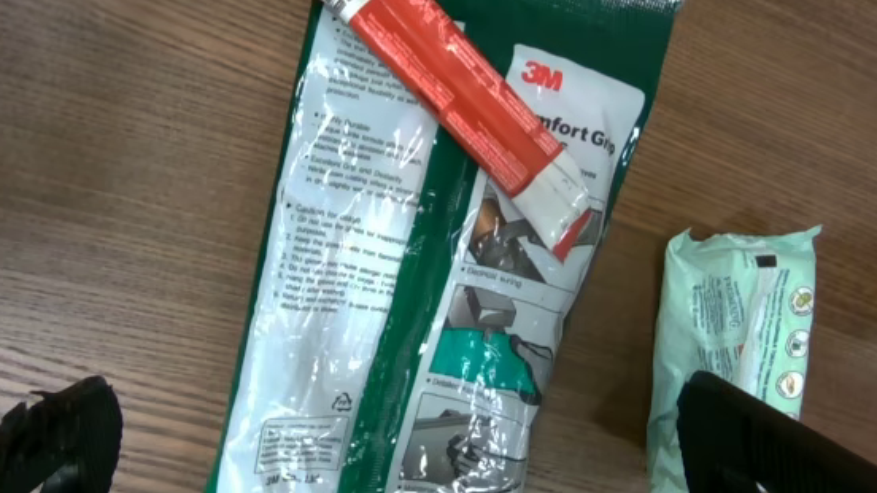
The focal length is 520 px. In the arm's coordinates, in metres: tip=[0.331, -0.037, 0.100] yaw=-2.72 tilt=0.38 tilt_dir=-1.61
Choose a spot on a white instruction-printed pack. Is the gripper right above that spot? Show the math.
White instruction-printed pack: pixel (415, 293)
Spot straight below the gripper: (362, 281)
Error right in the picture ≈ 0.020 m
Error up in the picture ≈ -0.006 m
Picture right, in the arm's axes = (cos(yaw), sin(yaw)) = (cos(-2.72), sin(-2.72)) = (-0.912, -0.409)
Picture up, in the arm's axes = (-sin(yaw), cos(yaw)) = (0.409, -0.912)
Move = error right · picture right + error up · picture up = 0.020 · (-0.912, -0.409) + (-0.006) · (0.409, -0.912) = (-0.021, -0.003) m
New position = tip + move = (0.331, -0.037) + (-0.021, -0.003) = (0.310, -0.040) m
Distance to move = √((-0.021)² + (-0.003)²) = 0.021 m
Lined up (within 0.02 m)? 0.021 ≥ 0.02, so no
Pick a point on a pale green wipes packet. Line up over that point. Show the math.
Pale green wipes packet: pixel (739, 279)
Spot straight below the gripper: (362, 281)
Error right in the picture ≈ 0.150 m
Error up in the picture ≈ -0.002 m
Picture right, in the arm's axes = (cos(yaw), sin(yaw)) = (cos(-2.72), sin(-2.72)) = (-0.912, -0.409)
Picture up, in the arm's axes = (-sin(yaw), cos(yaw)) = (0.409, -0.912)
Move = error right · picture right + error up · picture up = 0.150 · (-0.912, -0.409) + (-0.002) · (0.409, -0.912) = (-0.138, -0.060) m
New position = tip + move = (0.331, -0.037) + (-0.138, -0.060) = (0.193, -0.097) m
Distance to move = √((-0.138)² + (-0.060)²) = 0.150 m
Lined up already (within 0.02 m)? 0.150 ≥ 0.02, so no
